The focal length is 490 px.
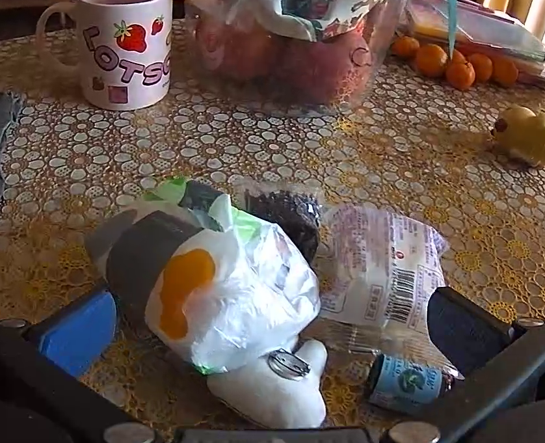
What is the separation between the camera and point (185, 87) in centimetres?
42.5

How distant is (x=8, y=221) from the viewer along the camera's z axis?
0.923 feet

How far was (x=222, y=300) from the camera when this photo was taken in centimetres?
18.7

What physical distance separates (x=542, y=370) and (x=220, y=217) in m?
0.153

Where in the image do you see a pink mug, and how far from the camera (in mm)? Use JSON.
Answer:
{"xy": [124, 44], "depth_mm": 342}

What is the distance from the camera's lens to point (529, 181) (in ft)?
1.273

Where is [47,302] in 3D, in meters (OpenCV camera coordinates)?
(-0.123, 0.046, 0.245)

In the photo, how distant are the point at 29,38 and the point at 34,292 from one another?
35.4 centimetres

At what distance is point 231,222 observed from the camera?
0.683ft

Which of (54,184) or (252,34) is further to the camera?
(252,34)

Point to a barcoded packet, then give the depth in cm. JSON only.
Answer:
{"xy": [382, 268], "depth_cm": 23.7}

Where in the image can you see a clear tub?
(297,29)

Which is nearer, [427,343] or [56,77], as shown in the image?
[427,343]

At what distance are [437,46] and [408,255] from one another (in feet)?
1.212

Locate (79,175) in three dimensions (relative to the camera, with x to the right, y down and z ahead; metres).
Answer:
(-0.135, -0.030, 0.321)

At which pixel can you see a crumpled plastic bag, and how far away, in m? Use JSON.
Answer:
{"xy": [236, 281], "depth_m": 0.192}

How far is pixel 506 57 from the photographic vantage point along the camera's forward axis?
522 mm

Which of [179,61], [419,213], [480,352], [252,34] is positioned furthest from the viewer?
[179,61]

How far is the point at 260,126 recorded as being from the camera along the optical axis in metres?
0.392

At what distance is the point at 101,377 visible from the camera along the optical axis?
21.9 cm

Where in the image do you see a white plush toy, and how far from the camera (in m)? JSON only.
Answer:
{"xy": [270, 382], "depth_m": 0.201}

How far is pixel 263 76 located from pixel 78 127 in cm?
16.2
